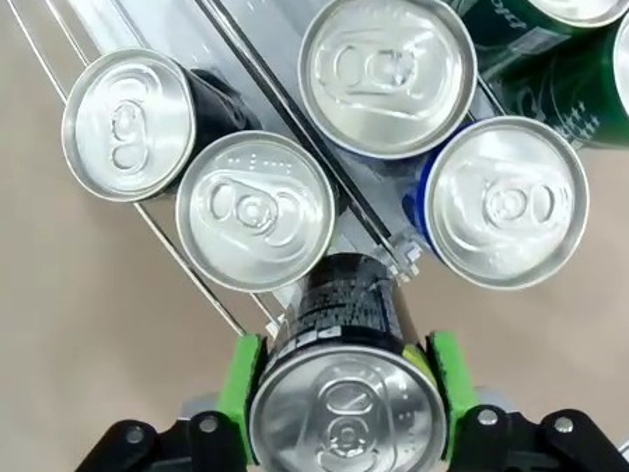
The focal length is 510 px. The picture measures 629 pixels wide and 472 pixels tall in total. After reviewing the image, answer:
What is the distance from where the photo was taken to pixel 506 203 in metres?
0.141

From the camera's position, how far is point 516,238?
0.470 ft

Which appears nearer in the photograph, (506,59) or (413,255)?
(506,59)

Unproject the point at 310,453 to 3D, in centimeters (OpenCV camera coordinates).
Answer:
(-0.2, 5.5, 12.0)

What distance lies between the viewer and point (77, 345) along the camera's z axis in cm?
31.2

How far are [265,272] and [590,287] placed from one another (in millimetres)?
227

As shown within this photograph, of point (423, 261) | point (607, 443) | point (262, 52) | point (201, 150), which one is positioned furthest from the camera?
point (423, 261)

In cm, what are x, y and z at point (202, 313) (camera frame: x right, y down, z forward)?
(-6.9, 4.7, 30.2)

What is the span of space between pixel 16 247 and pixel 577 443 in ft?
1.104

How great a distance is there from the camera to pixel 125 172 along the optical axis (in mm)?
164

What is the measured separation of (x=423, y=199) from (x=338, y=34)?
0.054 m

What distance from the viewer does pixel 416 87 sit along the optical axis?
0.452ft

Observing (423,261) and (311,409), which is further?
(423,261)

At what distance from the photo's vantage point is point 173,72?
0.159 m

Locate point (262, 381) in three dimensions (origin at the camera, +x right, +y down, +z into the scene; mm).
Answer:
(-13, 35, 118)

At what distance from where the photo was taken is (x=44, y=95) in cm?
28.6

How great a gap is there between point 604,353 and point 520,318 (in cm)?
7.2

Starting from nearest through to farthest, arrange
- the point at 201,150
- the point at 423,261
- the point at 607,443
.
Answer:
the point at 607,443
the point at 201,150
the point at 423,261

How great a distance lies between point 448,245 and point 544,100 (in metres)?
0.094

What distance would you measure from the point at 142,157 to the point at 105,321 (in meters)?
0.183

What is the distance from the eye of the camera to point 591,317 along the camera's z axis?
289 millimetres

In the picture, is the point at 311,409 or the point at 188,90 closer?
the point at 311,409

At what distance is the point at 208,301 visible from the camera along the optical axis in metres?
0.301
